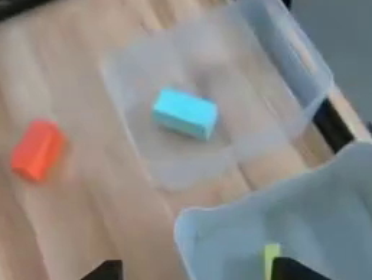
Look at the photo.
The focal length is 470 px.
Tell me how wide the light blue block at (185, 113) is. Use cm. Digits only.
4.2

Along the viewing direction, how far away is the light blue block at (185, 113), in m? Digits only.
0.488

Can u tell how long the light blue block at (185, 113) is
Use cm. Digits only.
6.7

